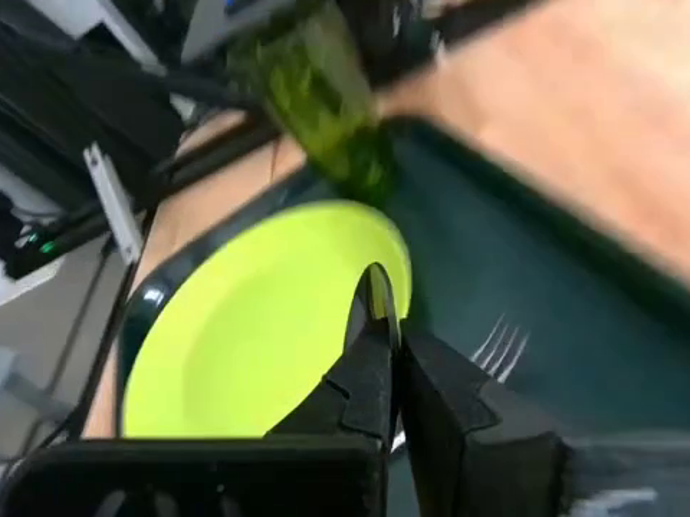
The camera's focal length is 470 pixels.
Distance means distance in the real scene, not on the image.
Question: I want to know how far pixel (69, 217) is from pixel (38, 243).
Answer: 5.9 cm

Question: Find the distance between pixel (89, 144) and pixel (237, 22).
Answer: 41.2 cm

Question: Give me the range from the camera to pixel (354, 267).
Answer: 36.6 cm

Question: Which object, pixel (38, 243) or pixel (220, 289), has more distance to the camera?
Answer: pixel (38, 243)

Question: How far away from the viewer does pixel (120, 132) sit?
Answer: 59.5 cm

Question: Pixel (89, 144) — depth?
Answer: 57.4 cm

